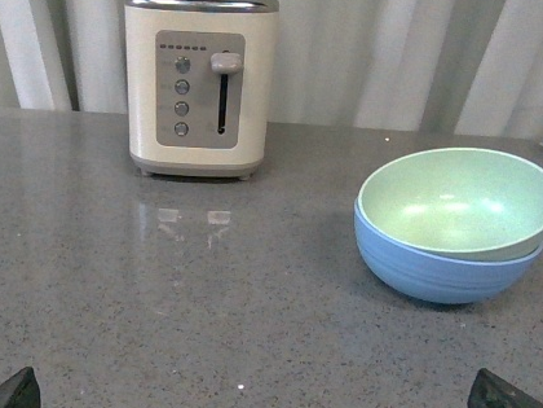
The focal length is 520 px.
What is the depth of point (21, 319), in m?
0.36
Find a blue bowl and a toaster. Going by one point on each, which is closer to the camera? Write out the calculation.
Blue bowl: at (418, 273), depth ≈ 36.4 cm
Toaster: at (199, 36), depth ≈ 49.7 cm
Compare the depths: 36.4 < 49.7
Answer: blue bowl
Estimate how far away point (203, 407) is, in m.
0.30
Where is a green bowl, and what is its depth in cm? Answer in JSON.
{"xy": [455, 202], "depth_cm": 43.9}
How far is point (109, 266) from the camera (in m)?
0.43
